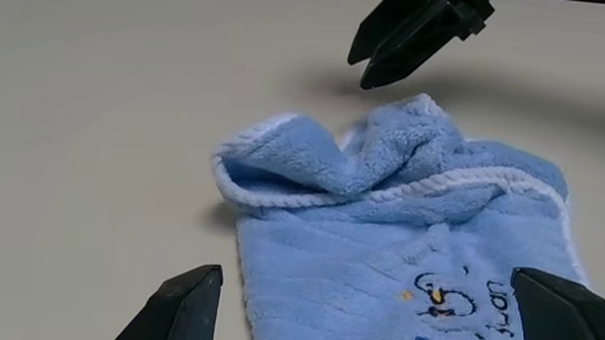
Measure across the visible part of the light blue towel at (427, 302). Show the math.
Actual span ≈ 16.8 cm
Endpoints: (254, 337), (581, 272)
Span in the image = sqrt((581 - 254)^2 + (337 - 272)^2) = 333 px
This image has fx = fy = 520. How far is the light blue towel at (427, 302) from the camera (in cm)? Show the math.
Distance = focal length * actual span / span in the image = 520 * 16.8 / 333 = 26.2 cm
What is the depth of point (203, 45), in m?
0.518
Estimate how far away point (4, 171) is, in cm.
33.9
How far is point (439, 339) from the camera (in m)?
0.233
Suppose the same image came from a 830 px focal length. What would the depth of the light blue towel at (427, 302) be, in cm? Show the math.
Distance = focal length * actual span / span in the image = 830 * 16.8 / 333 = 41.9 cm
